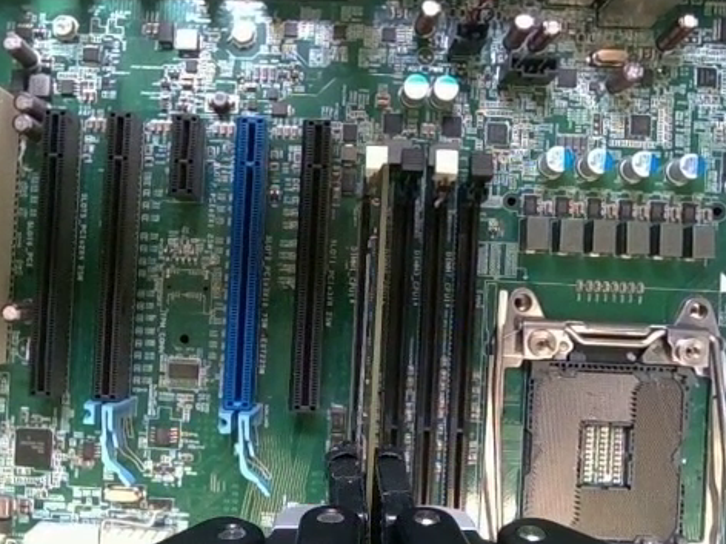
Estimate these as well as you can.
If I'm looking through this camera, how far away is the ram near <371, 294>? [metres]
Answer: It's 0.193 m away.
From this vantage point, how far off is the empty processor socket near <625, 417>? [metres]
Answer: Close to 0.196 m.
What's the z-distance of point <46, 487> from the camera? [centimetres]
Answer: 18.4 cm or so.
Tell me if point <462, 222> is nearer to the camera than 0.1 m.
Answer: No.
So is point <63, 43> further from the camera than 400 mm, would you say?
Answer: No.
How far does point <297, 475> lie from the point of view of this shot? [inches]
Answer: Looks like 7.5 in.
